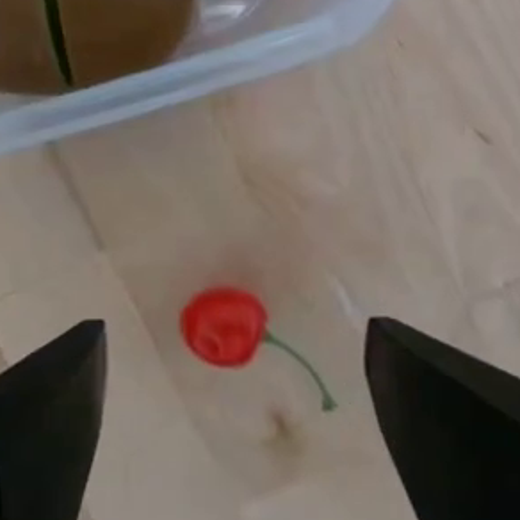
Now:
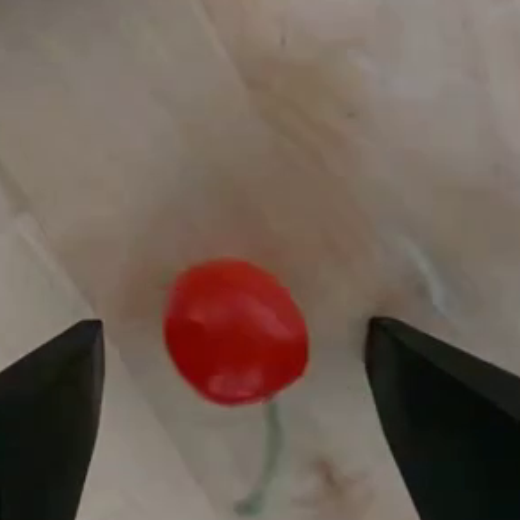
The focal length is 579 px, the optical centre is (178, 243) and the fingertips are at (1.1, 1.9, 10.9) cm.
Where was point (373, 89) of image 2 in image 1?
[314, 190]
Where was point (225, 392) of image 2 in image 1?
[219, 359]
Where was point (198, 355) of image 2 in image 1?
[203, 336]
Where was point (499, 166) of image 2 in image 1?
[382, 235]
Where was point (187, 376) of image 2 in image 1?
[195, 349]
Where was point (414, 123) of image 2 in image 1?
[336, 210]
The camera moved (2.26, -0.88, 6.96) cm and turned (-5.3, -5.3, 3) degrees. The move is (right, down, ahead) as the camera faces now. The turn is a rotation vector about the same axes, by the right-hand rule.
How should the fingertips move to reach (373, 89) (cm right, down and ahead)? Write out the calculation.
In image 1: (314, 190)
Lens distortion: small
With the camera's turn undone = (314, 190) rotated by (5.3, 5.3, -3) degrees = (370, 124)
Disparity in y = 124 − 89 = 35 px
Pixels from centre = 124 − 243 = -119 px
Depth = (focal length × move down − pixels from centre × move ahead) / disparity = (579 × (-0.88) − (-119) × 6.96) / 35 = (-509.52 − (-828.24)) / 35 = 318.72 / 35 = 9.1 cm
Right of the camera = (x − centre x) × depth / focal length = (373 − 178) × 9.1 / 579 = 3.1 cm
Down from the camera = (y − centre y) × depth / focal length = (89 − 243) × 9.1 / 579 = -2.4 cm
From the fingertips = (right, down, depth) − fingertips = (3.1, -2.4, 9.1) − (1.1, 1.9, 10.9) = (2.0, -4.3, -1.8) cm
Would closing now pinch that exact spot? no
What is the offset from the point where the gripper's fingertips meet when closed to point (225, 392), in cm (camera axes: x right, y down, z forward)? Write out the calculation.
In image 1: (219, 359)
Lens distortion: small
With the camera's turn undone = (219, 359) rotated by (5.3, 5.3, -3) degrees = (277, 301)
Disparity in y = 301 − 392 = -91 px
Pixels from centre = 301 − 243 = 58 px
Depth = (focal length × move down − pixels from centre × move ahead) / disparity = (579 × (-0.88) − 58 × 6.96) / (-91) = (-509.52 − 403.68) / (-91) = -913.2 / (-91) = 10.0 cm
Right of the camera = (x − centre x) × depth / focal length = (225 − 178) × 10.0 / 579 = 0.8 cm
Down from the camera = (y − centre y) × depth / focal length = (392 − 243) × 10.0 / 579 = 2.6 cm
From the fingertips = (right, down, depth) − fingertips = (0.8, 2.6, 10.0) − (1.1, 1.9, 10.9) = (-0.3, 0.7, -0.9) cm
Would closing now pinch that exact spot? yes
